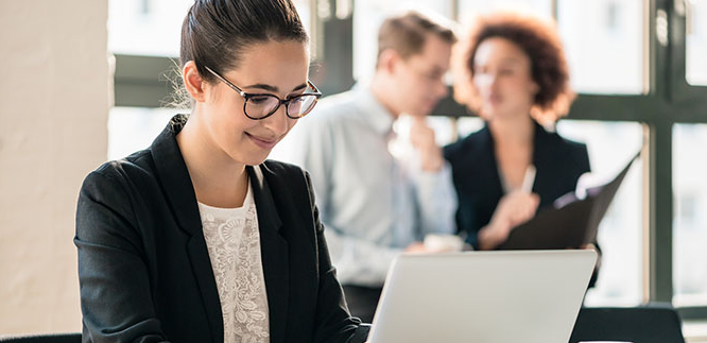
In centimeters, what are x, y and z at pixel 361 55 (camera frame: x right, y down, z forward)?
(3, -41, 342)

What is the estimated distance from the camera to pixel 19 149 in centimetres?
234

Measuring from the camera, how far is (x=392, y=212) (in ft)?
10.0

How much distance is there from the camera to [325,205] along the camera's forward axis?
291 centimetres

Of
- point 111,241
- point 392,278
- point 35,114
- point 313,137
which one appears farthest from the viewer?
point 313,137

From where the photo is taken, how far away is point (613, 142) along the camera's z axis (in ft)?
12.4

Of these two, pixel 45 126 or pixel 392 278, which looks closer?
pixel 392 278

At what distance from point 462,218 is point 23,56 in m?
1.55

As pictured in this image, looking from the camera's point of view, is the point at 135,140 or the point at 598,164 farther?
the point at 598,164

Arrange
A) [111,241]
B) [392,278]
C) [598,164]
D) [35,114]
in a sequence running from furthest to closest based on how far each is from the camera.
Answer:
[598,164] → [35,114] → [111,241] → [392,278]

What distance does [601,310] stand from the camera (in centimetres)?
190

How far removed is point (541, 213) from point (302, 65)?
3.78 feet

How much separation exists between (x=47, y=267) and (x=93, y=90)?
0.45 metres

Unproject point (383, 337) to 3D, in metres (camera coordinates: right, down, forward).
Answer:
(0.04, 0.22, 1.27)

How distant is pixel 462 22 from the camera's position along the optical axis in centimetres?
346

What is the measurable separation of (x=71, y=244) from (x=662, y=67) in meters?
2.45

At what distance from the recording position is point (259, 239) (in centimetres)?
177

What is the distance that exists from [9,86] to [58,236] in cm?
39

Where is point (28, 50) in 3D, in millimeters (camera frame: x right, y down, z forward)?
(-803, -299, 2359)

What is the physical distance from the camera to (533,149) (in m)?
3.36

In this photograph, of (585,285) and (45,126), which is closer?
(585,285)

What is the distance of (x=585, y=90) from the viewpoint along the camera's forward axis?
3715mm

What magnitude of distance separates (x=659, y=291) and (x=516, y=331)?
8.50 feet
